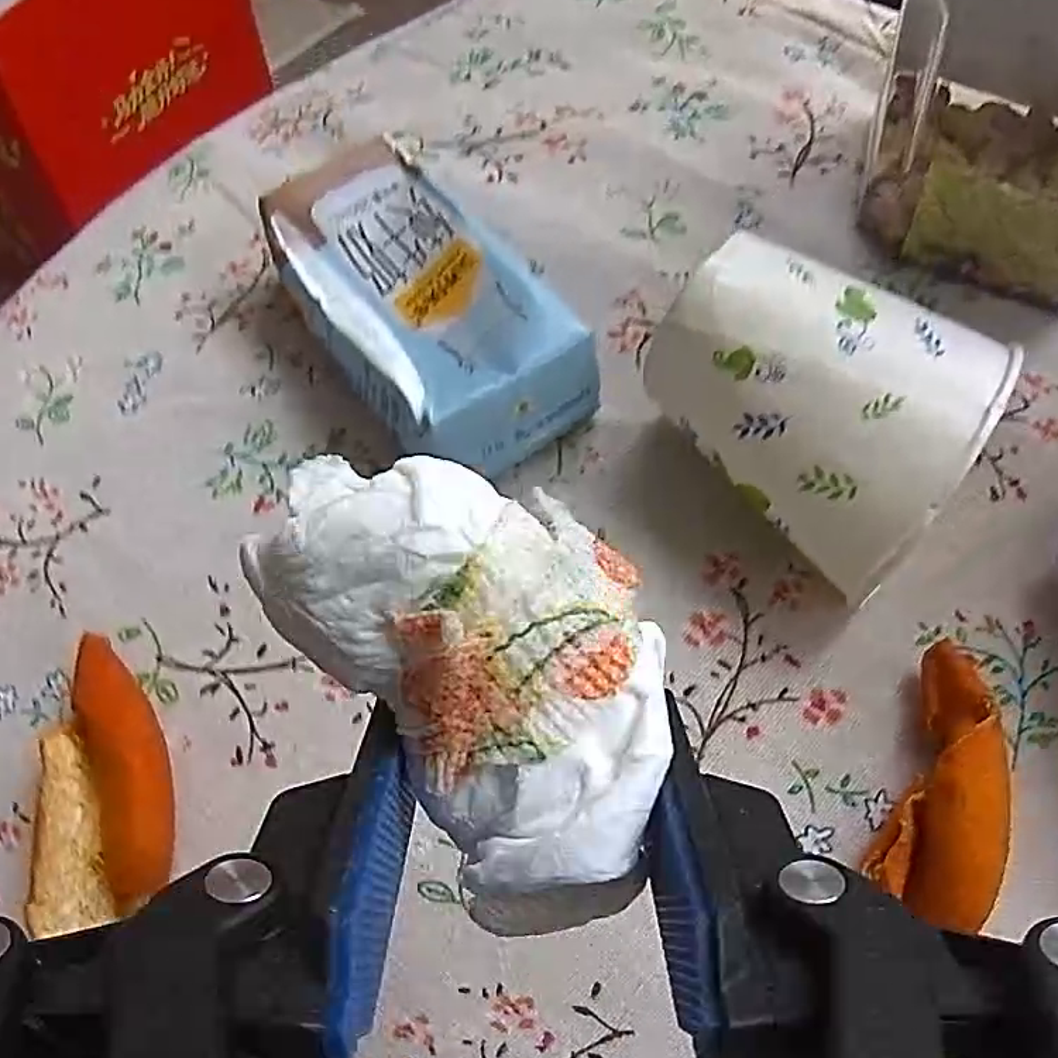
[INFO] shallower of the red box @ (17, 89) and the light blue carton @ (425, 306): the light blue carton
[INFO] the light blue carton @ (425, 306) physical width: 6.0 centimeters
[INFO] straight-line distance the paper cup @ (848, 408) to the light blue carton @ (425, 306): 11.9 centimeters
